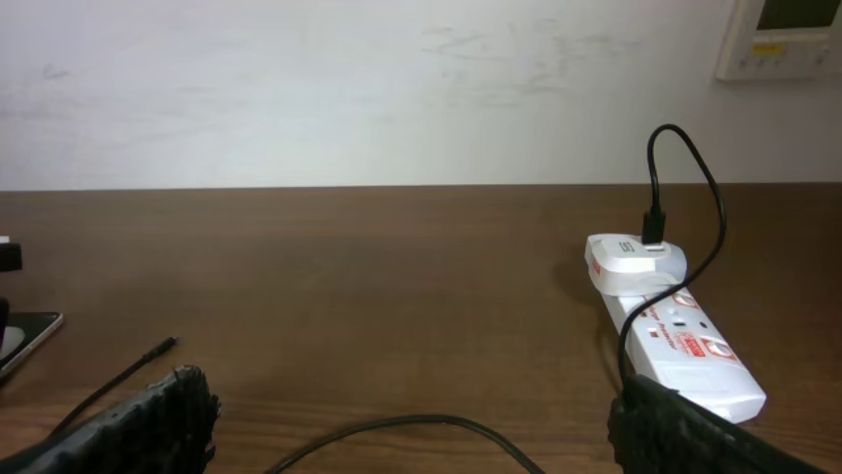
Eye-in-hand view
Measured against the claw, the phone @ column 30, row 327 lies left.
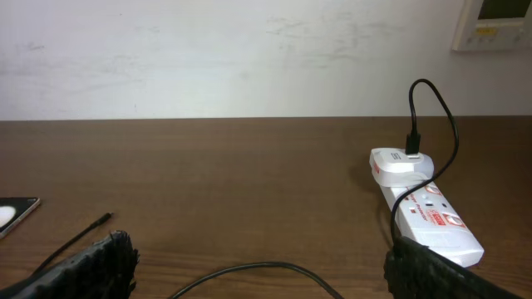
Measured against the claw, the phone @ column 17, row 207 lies left.
